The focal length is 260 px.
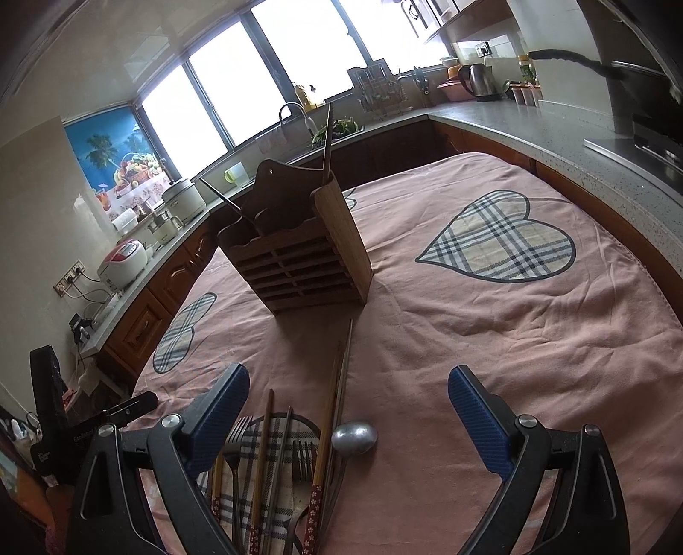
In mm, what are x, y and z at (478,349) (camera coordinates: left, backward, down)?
(-108, -194, 46)

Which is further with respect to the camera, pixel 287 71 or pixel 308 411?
pixel 287 71

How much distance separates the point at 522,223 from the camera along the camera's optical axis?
272mm

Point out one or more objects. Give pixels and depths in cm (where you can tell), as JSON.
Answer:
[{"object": "loose utensils", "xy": [302, 490], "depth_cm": 16.5}, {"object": "kettle", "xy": [477, 81]}, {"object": "grey counter", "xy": [556, 128]}]

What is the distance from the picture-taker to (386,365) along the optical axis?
22.6 centimetres

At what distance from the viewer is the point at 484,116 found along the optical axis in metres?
0.637

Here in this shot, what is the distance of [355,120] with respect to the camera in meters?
1.523

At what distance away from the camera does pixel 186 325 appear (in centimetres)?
46.5

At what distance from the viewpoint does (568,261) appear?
20.2 cm

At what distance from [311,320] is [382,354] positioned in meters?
0.113

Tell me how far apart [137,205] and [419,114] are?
200.8 centimetres

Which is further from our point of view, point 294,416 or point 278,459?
point 294,416

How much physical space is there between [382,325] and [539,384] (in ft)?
0.535

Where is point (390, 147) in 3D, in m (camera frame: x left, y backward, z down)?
(-0.225, -1.196, -0.750)

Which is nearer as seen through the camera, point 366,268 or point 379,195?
point 366,268

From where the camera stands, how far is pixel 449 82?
1.145m

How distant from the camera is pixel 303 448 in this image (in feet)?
0.637

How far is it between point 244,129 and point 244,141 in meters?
0.112
